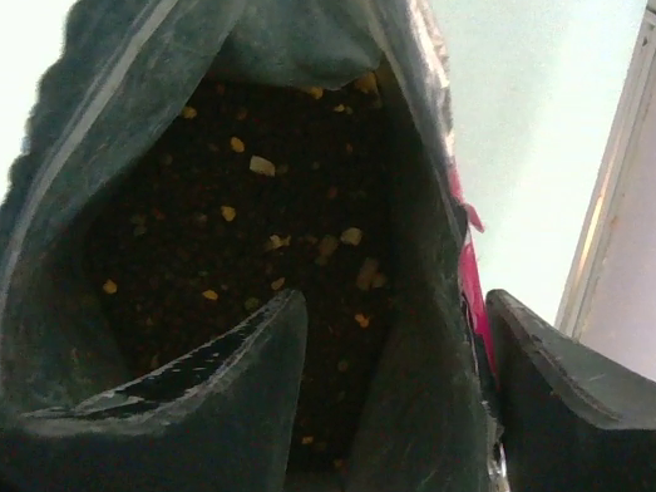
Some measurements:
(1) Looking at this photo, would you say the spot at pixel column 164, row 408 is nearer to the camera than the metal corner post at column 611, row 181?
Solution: yes
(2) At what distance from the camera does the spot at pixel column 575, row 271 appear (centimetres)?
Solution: 51.3 centimetres
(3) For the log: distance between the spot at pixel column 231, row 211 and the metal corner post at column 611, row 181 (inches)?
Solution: 15.9 inches
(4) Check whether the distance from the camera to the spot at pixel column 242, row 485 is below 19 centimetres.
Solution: yes
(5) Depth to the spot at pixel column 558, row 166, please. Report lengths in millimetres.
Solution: 487 millimetres
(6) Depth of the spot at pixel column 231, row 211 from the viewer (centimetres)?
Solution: 29.9 centimetres
